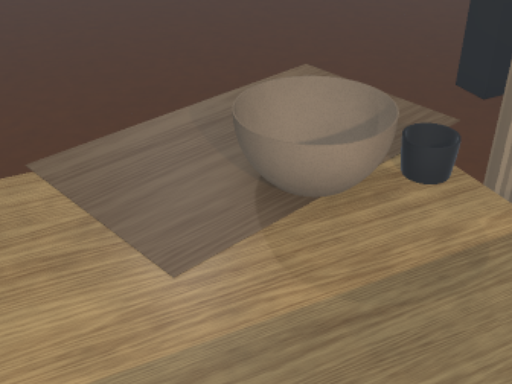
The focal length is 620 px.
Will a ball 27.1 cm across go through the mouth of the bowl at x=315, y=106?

nope

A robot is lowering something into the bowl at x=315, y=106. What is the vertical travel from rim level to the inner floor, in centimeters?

8.6

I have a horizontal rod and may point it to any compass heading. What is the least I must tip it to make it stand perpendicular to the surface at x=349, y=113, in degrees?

20

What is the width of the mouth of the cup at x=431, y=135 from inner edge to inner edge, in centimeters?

6.5

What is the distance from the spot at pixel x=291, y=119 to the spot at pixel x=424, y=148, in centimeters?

19.0

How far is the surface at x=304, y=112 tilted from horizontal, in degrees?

67

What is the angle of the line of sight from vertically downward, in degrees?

58

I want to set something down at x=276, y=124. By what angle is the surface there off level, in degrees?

61

